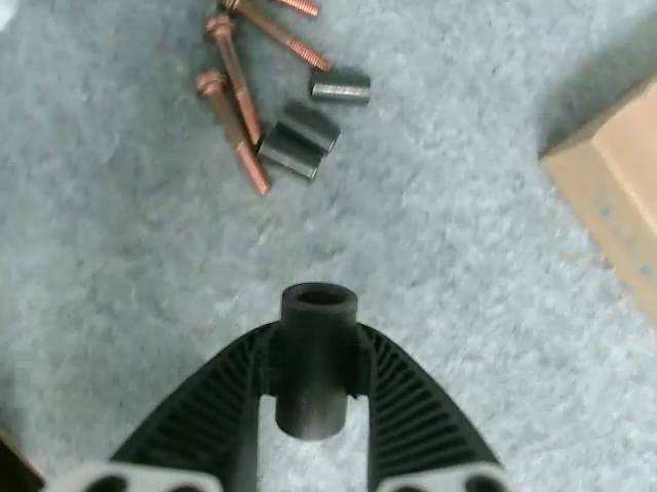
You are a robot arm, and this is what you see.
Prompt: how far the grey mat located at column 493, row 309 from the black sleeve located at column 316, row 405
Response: 0.201 meters

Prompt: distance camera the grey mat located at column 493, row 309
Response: 0.285 meters

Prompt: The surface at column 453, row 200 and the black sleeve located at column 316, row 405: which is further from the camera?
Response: The surface at column 453, row 200

